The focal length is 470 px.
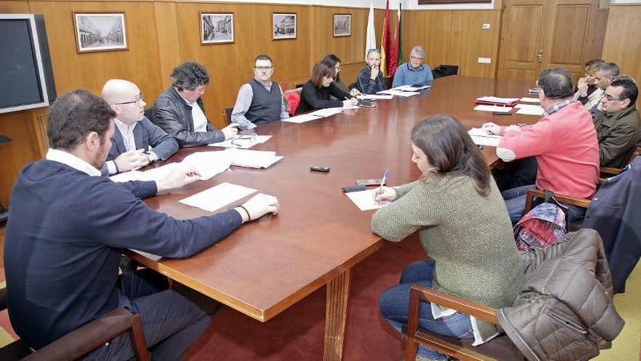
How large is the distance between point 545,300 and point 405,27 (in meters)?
8.93

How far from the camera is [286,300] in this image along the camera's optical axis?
1.27 metres

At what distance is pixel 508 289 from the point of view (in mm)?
1542

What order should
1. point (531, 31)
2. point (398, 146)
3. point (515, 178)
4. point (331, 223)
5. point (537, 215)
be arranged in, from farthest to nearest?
1. point (531, 31)
2. point (515, 178)
3. point (398, 146)
4. point (537, 215)
5. point (331, 223)

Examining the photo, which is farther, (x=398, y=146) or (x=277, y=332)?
(x=398, y=146)

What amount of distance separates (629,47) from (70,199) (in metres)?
7.69

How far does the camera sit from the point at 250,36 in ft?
20.0

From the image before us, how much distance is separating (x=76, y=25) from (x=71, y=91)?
126 inches

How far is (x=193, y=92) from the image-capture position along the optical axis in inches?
121

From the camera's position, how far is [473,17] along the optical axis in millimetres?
8727

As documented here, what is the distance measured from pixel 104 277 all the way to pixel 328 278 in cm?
70

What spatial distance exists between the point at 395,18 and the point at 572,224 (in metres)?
7.46

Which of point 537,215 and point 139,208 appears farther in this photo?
point 537,215

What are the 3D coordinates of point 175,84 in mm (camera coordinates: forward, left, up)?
(3047, 943, 627)

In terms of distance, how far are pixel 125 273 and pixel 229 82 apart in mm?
4412

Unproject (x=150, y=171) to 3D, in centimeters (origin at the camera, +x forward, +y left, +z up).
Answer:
(227, 83, 4)

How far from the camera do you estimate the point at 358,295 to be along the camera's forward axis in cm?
254

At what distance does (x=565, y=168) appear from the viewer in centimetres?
254

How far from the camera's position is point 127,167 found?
2312mm

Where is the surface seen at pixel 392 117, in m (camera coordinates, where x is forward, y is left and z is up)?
(3.69, -0.57, 0.49)

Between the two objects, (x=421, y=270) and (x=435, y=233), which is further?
(x=421, y=270)

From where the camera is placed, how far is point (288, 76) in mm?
6871

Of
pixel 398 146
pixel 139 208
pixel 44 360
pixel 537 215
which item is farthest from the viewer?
pixel 398 146
